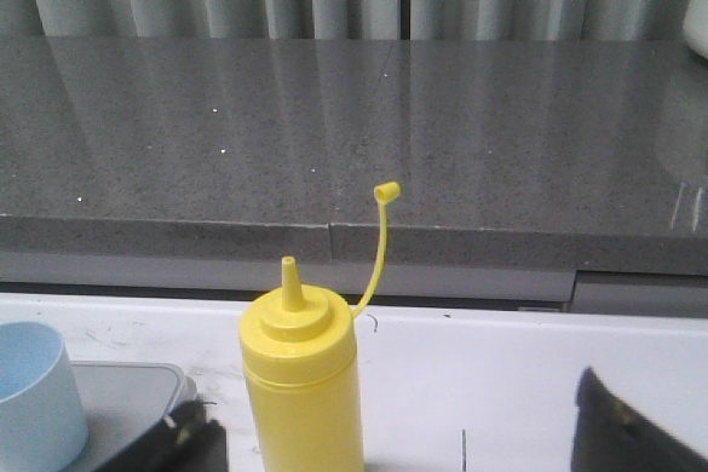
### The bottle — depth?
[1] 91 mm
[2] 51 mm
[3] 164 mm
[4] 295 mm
4

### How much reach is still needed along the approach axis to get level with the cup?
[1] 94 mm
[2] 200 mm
2

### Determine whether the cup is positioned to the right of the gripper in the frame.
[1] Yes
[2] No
2

